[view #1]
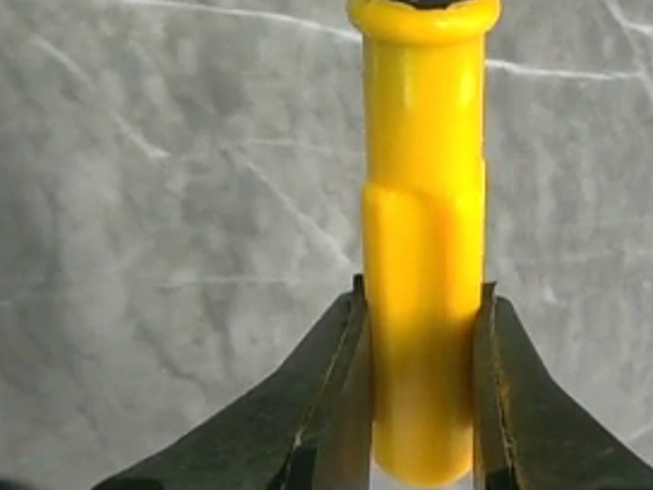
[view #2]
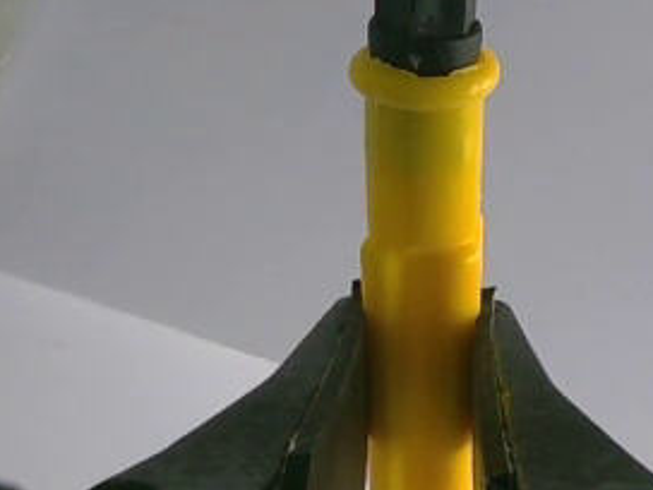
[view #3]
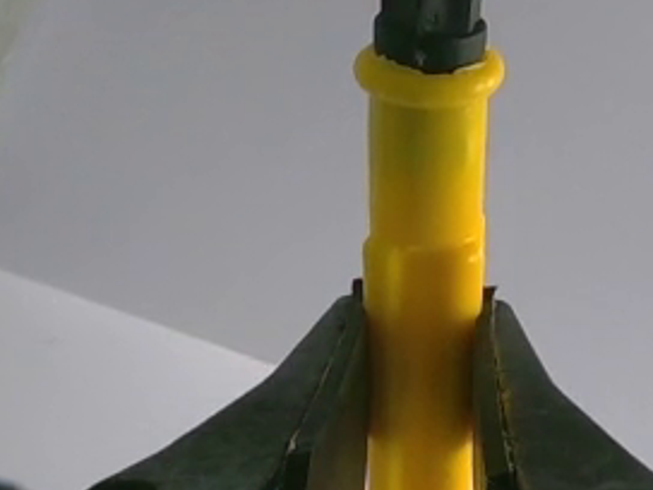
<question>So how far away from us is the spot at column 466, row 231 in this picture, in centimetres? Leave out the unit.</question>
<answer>12.7</answer>
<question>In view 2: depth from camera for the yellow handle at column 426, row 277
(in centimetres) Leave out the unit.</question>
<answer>12.6</answer>
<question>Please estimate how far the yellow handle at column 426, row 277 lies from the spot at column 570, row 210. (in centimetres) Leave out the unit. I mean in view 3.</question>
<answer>66.5</answer>
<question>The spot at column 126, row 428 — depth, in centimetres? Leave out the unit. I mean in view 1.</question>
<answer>27.2</answer>
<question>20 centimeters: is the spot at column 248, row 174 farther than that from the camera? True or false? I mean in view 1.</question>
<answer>True</answer>
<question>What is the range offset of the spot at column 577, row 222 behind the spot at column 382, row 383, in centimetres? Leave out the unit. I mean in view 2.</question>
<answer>62.8</answer>
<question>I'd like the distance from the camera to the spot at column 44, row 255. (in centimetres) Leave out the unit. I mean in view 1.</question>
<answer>23.6</answer>
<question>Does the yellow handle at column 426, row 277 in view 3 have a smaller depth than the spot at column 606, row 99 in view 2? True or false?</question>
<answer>True</answer>
